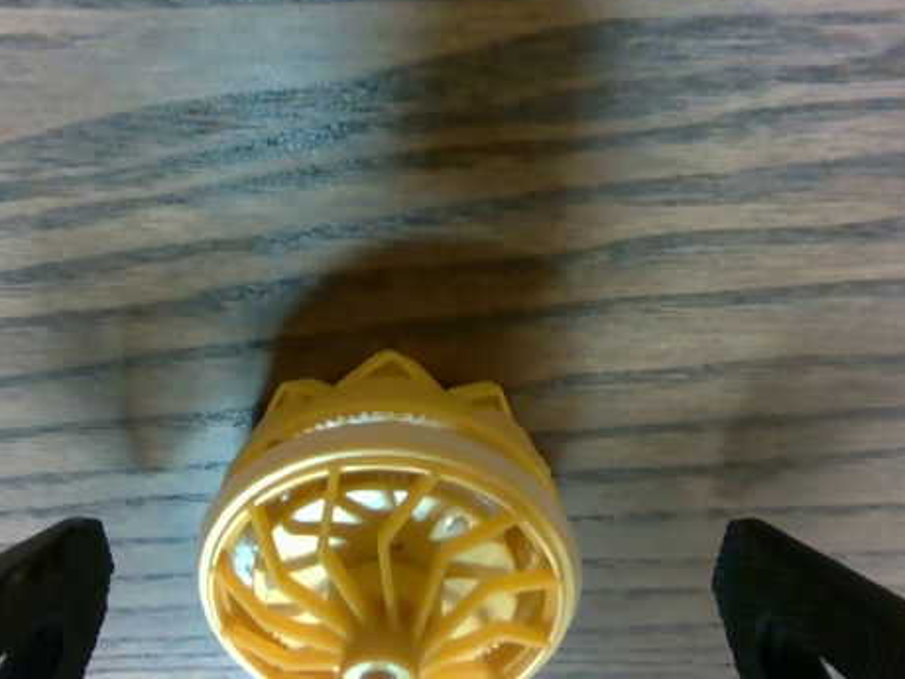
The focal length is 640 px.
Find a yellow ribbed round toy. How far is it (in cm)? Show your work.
Position in the image: (384, 532)
Opposite edges: (207, 514), (565, 514)
Size in the image = 565 - 207 = 358 px
Real size ≈ 4.6 cm
Distance from the camera = focal length × real size / size in the image = 640 × 4.6 / 358 = 8.2 cm
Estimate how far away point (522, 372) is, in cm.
9.7
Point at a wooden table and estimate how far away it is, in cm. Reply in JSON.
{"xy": [764, 205], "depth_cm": 8.5}
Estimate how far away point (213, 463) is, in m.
0.11
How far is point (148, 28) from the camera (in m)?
0.08
